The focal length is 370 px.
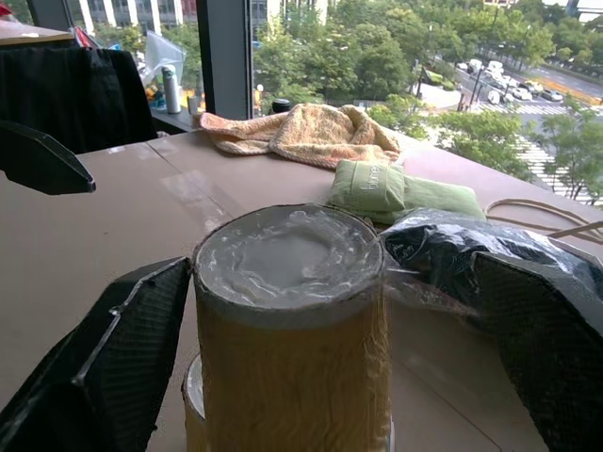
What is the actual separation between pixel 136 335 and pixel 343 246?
5.3cm

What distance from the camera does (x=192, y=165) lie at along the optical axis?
1.796ft

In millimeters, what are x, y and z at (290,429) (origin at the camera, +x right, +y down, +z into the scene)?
(-1, 47, 85)

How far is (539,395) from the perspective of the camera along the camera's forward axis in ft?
0.236

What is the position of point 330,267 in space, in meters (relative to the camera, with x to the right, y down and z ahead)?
(0.008, 0.010, 0.091)

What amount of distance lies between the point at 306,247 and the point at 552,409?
6.0 cm

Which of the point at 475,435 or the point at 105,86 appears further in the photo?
the point at 105,86

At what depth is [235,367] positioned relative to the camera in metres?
0.083

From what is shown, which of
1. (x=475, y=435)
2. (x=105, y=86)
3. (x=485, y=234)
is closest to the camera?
(x=475, y=435)

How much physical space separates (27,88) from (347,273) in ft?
3.368

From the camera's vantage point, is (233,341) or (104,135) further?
(104,135)

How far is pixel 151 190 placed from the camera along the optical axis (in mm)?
477

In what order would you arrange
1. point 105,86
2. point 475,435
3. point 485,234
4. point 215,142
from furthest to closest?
point 105,86, point 215,142, point 485,234, point 475,435

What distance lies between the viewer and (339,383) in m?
0.084

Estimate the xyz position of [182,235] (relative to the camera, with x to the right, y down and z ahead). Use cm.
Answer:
(-12.0, 1.1, 39.4)

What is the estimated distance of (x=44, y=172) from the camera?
17.5 cm

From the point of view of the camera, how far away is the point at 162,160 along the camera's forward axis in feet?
1.826

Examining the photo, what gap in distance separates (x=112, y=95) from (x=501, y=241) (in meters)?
0.922

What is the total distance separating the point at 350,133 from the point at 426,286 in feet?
1.269

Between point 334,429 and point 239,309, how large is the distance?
1.49 inches

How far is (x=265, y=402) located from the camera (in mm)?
84

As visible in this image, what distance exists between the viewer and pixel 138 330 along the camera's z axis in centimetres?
7.0
